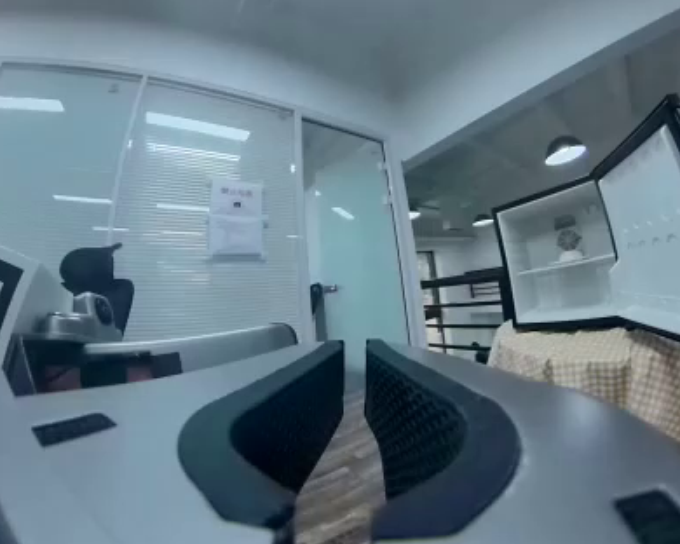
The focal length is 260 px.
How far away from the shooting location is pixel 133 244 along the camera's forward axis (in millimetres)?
1207

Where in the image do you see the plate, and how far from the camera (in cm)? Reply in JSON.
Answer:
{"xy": [567, 244], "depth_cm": 81.8}

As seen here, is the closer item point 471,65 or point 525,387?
point 525,387

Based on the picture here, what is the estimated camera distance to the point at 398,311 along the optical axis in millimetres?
2215

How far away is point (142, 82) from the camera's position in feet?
3.861

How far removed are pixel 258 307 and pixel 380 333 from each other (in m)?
1.076

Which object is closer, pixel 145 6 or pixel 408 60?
pixel 145 6

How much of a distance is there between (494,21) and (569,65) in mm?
833

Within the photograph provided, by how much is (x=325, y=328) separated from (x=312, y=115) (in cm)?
171.9

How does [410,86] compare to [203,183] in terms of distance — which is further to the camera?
[410,86]

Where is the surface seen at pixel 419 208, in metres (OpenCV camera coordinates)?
(1.457, -1.134, 4.595)

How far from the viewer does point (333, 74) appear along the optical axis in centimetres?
199.7

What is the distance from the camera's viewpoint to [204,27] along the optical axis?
138.6 cm

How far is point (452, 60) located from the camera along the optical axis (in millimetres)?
1744

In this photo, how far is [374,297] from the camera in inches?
87.91

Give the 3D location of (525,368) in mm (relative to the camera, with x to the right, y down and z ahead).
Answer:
(527, 303, 672)

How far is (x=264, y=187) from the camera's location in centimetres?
160.9

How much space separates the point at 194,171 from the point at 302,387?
5.435ft
